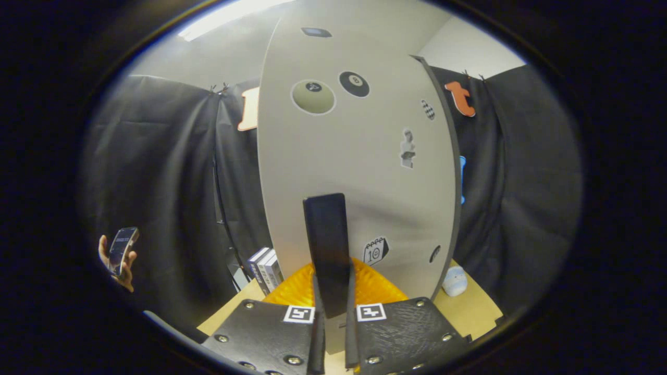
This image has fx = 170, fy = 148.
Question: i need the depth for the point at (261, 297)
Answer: approx. 50.5 centimetres

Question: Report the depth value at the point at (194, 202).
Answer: approx. 58.3 centimetres

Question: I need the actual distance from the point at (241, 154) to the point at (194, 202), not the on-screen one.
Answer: approx. 34.8 centimetres

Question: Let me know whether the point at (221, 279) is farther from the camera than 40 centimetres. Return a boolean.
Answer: true

